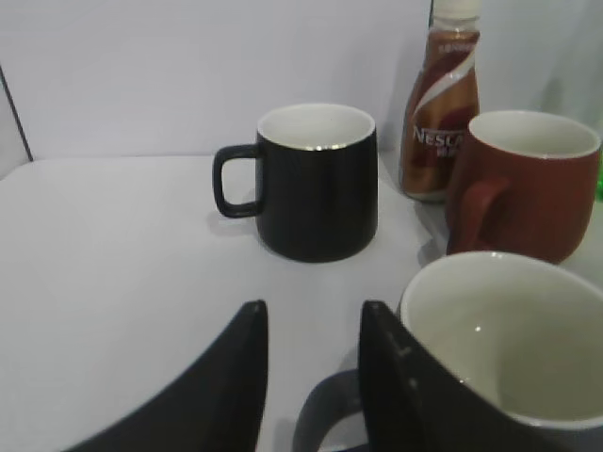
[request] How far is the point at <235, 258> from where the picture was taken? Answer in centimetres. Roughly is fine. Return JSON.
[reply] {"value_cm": 32}
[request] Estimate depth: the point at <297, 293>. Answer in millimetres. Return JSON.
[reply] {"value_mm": 290}
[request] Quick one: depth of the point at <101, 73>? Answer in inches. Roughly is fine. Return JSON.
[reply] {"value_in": 17}
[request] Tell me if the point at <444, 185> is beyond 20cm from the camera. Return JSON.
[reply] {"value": true}
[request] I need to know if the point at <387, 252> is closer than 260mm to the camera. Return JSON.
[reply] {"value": false}
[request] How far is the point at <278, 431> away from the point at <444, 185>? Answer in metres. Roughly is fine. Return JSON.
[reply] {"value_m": 0.24}
